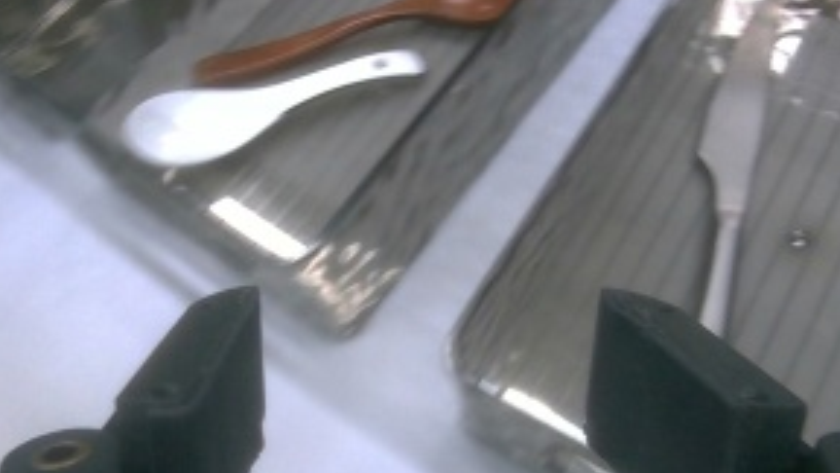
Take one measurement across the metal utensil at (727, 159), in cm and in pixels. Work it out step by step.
True size: about 2.2 cm
Opposite edges: (697, 154), (755, 165)
Size in the image = sqrt((755 - 697)^2 + (165 - 154)^2) = 59 px
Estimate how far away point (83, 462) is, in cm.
6.5
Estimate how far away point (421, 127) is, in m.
0.20
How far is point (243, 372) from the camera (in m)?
0.09
